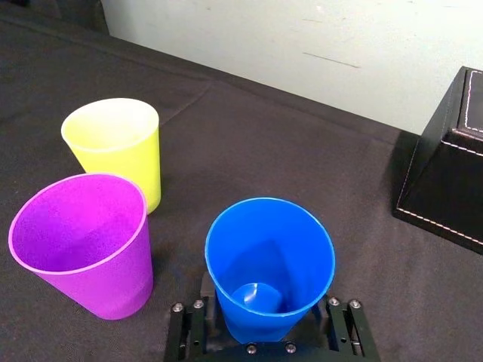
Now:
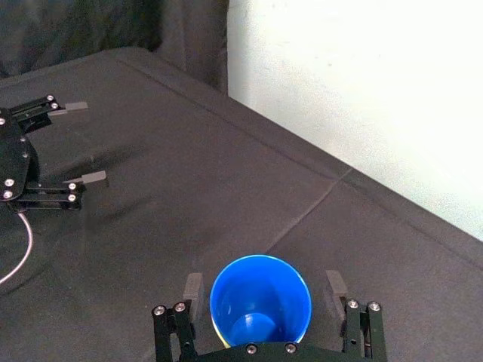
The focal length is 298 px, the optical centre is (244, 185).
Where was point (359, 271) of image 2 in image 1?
[234, 137]
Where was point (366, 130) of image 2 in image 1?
[253, 67]
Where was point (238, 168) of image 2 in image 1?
[116, 83]
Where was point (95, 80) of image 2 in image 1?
out of view
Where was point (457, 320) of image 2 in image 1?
[315, 154]
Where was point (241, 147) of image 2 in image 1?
[119, 68]
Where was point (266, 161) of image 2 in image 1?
[145, 75]
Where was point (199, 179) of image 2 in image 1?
[75, 95]
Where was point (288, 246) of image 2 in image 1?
[168, 130]
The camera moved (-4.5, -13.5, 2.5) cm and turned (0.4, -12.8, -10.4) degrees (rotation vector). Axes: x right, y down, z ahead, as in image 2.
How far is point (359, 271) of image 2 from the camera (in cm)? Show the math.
Same point in image 1: (234, 137)
Lens distortion: small
With the camera's turn undone = (234, 137) rotated by (-0.4, 12.8, 10.4) degrees = (310, 143)
Parallax in y = 143 - 271 = -128 px
Pixels from centre = 143 - 185 = -42 px
Depth = (focal length * move down - pixels from centre * move ahead) / parallax = (298 * (-13.5) - (-42) * 2.5) / (-128) = (-4023 - (-105)) / (-128) = -3918 / (-128) = 30.6 cm
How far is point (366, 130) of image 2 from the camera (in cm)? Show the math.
Same point in image 1: (253, 67)
Lens distortion: small
With the camera's turn undone = (253, 67) rotated by (-0.4, 12.8, 10.4) degrees = (343, 75)
Parallax in y = 75 - 130 = -55 px
Pixels from centre = 75 - 185 = -110 px
Depth = (focal length * move down - pixels from centre * move ahead) / parallax = (298 * (-13.5) - (-110) * 2.5) / (-55) = (-4023 - (-275)) / (-55) = -3748 / (-55) = 68.1 cm
